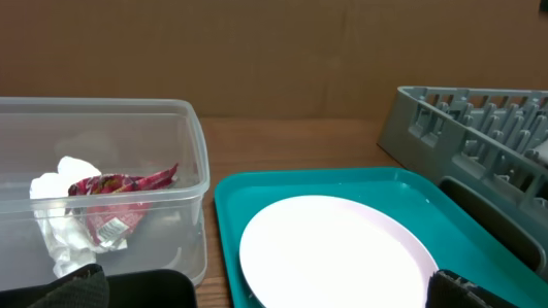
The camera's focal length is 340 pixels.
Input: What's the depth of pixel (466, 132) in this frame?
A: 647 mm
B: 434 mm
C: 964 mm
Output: B
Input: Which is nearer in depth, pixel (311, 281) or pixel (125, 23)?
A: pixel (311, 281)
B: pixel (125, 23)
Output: A
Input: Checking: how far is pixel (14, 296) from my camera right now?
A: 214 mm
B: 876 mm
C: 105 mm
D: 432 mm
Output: A
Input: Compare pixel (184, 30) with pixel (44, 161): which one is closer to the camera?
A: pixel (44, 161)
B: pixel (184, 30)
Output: A
